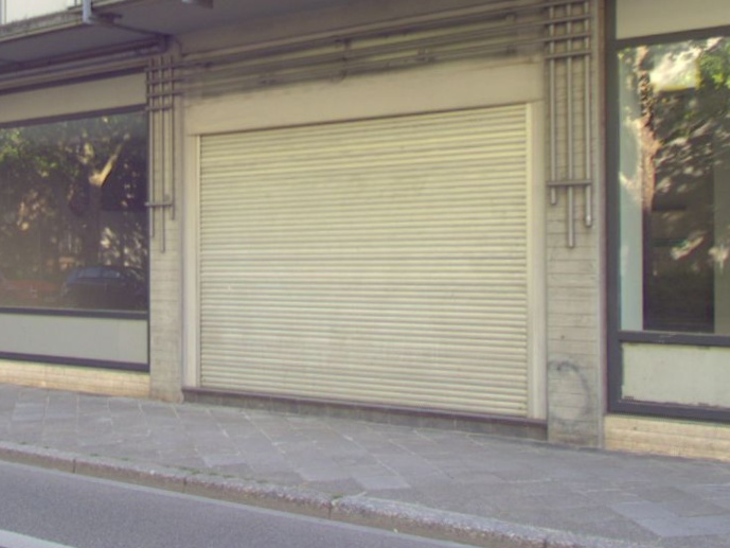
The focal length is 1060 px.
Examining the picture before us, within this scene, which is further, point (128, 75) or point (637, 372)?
point (128, 75)

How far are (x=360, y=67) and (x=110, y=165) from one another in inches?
492

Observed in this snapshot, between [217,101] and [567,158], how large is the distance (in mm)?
3409

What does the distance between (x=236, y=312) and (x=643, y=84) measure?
395cm

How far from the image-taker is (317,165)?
31.5ft

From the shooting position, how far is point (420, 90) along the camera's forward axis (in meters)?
9.14

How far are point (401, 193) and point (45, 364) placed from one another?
4641mm

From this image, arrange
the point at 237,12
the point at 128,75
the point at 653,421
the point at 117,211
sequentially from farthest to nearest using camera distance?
1. the point at 117,211
2. the point at 128,75
3. the point at 237,12
4. the point at 653,421

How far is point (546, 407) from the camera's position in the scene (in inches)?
341

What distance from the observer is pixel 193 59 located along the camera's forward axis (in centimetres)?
1002

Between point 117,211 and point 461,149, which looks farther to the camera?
point 117,211

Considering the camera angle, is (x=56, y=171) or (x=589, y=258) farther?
(x=56, y=171)

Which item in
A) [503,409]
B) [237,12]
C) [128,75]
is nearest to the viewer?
[503,409]

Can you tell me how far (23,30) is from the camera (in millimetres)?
9975

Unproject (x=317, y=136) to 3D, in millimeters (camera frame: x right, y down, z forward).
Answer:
(-440, -1204, 9630)

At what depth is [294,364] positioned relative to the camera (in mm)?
9793

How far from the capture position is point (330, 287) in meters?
9.53

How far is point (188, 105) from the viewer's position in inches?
405

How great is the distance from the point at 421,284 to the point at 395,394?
3.10ft

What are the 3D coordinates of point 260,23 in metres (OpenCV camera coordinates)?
(-0.96, -2.24, 9.75)

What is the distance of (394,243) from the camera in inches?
365

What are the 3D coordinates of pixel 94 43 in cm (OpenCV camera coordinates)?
(-272, -229, 1045)

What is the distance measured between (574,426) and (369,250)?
7.17 ft
